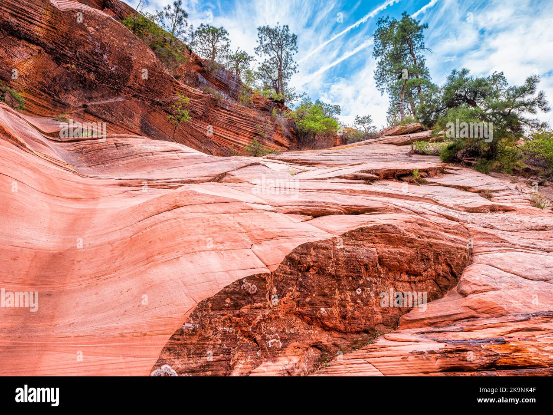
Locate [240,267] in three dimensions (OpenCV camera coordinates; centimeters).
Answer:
(-67, 110, 448)

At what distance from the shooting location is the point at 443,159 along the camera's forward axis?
563 inches

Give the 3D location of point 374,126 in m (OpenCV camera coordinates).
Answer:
(15.67, -12.82, 39.18)

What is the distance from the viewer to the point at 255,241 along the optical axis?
502 cm

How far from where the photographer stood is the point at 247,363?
3870mm

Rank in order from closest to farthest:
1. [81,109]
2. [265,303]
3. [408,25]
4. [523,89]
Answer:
[265,303], [523,89], [81,109], [408,25]

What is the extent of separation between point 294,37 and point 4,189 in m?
39.9

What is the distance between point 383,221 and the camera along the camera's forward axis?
594 centimetres

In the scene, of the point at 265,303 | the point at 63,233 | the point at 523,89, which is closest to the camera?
the point at 265,303

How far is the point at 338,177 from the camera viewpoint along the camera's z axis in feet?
32.1

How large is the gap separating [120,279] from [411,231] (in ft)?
20.8

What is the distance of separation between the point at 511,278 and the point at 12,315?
30.5ft

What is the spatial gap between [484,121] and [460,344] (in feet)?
43.9

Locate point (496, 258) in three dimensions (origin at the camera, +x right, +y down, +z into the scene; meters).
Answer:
(5.36, 1.23, 6.00)

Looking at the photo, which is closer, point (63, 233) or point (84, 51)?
point (63, 233)

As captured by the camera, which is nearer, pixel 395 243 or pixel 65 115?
pixel 395 243

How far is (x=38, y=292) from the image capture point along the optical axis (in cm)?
424

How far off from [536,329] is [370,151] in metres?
14.9

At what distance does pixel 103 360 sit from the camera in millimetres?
3437

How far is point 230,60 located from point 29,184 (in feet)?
99.8

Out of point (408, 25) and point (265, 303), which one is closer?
point (265, 303)

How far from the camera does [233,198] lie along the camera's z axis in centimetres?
601

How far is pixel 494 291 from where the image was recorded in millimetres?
4944
